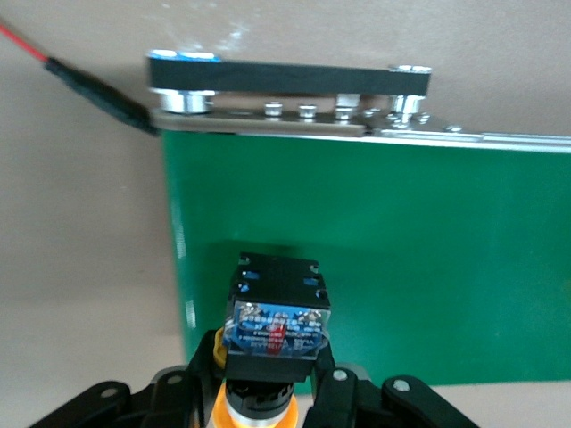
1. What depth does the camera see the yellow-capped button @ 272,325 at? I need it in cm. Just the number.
12.4
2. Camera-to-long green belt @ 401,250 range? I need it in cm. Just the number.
16.5
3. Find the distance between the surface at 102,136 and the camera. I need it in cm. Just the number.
19.4
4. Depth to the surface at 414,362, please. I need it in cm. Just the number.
19.7
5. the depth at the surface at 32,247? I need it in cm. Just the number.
21.9
